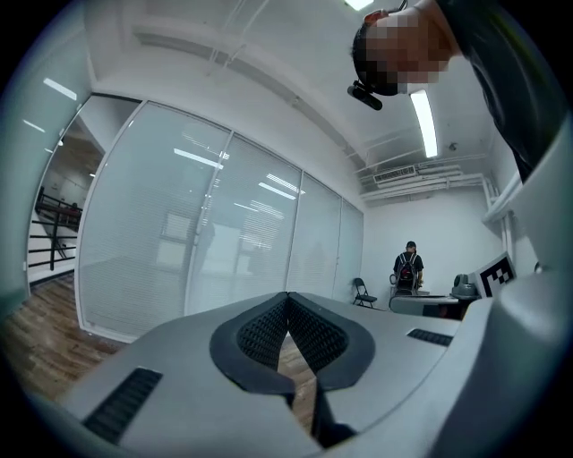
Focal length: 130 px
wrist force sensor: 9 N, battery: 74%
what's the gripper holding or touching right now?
it isn't holding anything, the jaws are empty.
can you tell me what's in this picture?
it's a fisheye view past a gripper's dark textured fingers into a white room with frosted glass panels and a wood-look floor, with one person leaning in close and another farther back near a table.
Quick one: how much further out is the point at (344, 157) than the point at (327, 275)? I need it in metres. A rough figure will do. Digits only.
0.6
Measure the point at (344, 157) to the folding chair at (362, 292), straight line. I need it in metres. A rough figure will do. Digits only.
3.1
Compute the depth of the folding chair at (362, 292) in camera coordinates. I need it in metres. A rough figure will do. Digits only.
2.8
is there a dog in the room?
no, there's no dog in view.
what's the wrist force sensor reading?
9 N
How far does the point at (345, 117) lie from the point of view of this shot? I need it in metres. A rough figure will do. Digits only.
1.8
